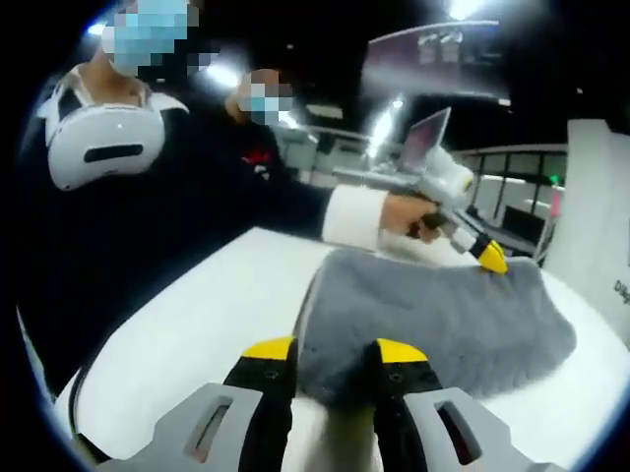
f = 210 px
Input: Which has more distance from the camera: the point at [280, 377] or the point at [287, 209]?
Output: point at [287, 209]
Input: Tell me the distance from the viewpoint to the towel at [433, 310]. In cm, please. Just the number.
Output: 15
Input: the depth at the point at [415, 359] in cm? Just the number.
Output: 8
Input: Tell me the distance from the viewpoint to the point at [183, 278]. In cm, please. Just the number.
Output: 17
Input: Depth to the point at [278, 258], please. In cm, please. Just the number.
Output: 25
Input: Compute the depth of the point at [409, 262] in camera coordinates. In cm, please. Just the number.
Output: 33
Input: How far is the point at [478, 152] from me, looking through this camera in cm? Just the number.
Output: 363
